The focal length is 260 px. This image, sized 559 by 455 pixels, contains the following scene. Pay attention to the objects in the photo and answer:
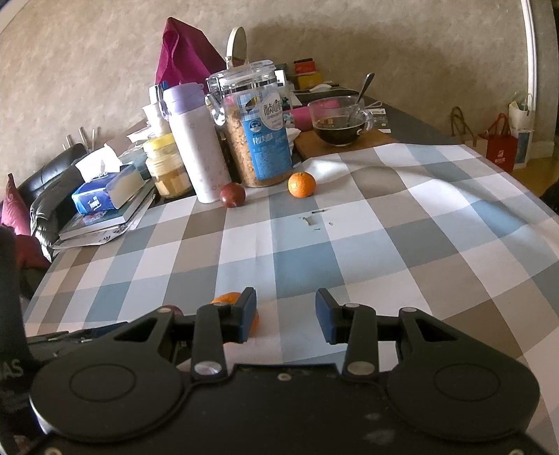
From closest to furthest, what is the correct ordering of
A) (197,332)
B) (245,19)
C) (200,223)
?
(197,332)
(200,223)
(245,19)

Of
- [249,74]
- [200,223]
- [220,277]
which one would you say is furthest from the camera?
[200,223]

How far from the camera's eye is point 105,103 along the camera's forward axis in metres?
1.208

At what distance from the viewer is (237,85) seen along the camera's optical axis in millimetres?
311

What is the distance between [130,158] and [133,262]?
423 mm

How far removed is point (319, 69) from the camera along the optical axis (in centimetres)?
126.5

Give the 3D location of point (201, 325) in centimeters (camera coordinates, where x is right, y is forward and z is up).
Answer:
(-2.6, 7.4, -3.0)

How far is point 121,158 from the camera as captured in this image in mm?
619

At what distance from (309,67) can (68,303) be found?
1.405 metres

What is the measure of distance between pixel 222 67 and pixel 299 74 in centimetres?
43.8

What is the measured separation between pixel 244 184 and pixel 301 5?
130.3 cm

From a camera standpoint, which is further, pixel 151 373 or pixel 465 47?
pixel 465 47

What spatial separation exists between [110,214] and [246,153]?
0.304 m

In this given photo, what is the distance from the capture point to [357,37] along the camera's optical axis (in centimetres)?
115.0

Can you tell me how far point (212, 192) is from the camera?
0.397 meters

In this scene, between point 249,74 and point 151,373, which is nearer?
point 151,373

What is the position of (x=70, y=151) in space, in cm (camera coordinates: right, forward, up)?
(-139.4, 119.5, 50.4)

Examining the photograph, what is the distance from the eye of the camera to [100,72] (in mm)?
1083

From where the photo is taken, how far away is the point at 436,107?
1398mm

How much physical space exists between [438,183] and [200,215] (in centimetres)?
35.3

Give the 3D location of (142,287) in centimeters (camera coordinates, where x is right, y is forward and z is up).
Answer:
(-17.7, 28.0, -7.2)

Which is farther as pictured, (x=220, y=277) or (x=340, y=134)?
(x=340, y=134)

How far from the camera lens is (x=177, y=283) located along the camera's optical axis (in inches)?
10.89
